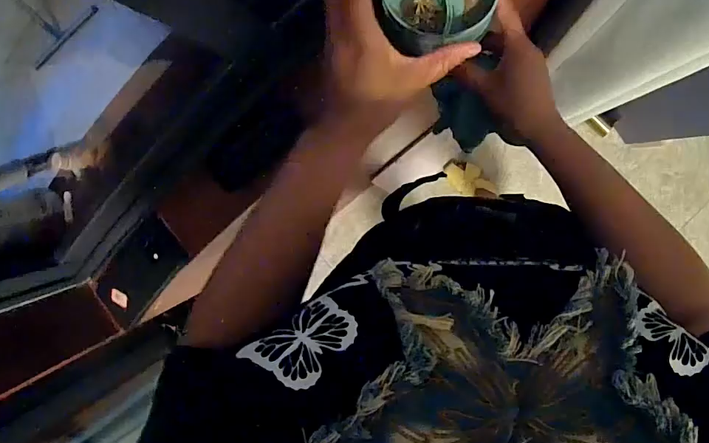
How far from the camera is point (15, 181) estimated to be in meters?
0.450

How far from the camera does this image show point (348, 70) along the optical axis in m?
0.309

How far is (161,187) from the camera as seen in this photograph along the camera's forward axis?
1.590ft

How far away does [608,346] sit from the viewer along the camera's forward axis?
0.186 metres

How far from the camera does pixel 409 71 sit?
12.45 inches

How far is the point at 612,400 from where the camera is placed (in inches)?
6.73

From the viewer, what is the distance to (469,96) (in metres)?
0.420

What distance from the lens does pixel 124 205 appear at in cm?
48.3

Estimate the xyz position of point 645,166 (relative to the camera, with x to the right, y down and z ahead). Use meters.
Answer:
(0.942, -0.170, 1.249)

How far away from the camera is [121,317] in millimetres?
552
